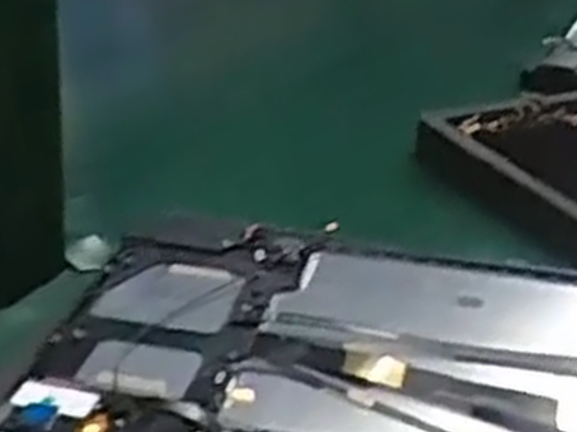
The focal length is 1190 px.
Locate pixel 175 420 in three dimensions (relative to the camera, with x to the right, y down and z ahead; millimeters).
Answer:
(-30, 55, 319)

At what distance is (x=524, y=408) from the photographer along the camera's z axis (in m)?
0.333

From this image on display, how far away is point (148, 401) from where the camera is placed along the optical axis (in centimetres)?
32.6

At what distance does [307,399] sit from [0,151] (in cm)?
17.1

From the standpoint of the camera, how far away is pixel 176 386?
0.338 m

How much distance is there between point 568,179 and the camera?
58.4 centimetres

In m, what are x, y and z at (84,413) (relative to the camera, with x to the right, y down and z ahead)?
(-0.055, 0.054, 0.322)

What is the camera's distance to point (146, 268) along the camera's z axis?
0.401m

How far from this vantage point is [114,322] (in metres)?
0.366

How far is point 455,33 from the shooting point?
1.167m

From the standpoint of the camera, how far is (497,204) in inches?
22.71

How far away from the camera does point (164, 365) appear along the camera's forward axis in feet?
1.138

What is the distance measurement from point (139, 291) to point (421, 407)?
0.105m

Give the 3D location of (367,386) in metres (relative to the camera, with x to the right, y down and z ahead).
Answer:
(0.023, 0.049, 0.341)
